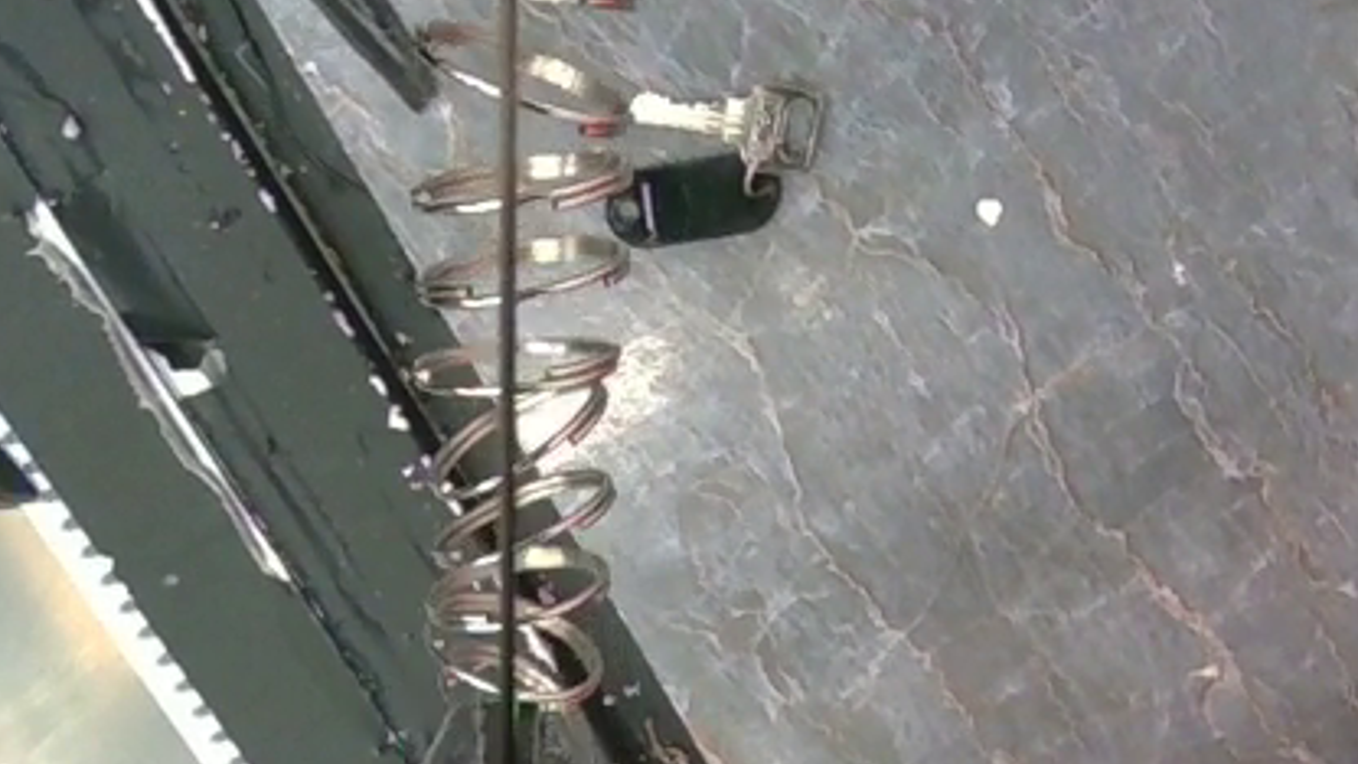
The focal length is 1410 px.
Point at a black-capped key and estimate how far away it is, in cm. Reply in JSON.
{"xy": [683, 200], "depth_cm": 39.5}
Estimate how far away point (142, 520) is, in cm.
45.2
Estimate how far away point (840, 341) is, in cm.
40.7
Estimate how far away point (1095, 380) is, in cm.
40.1
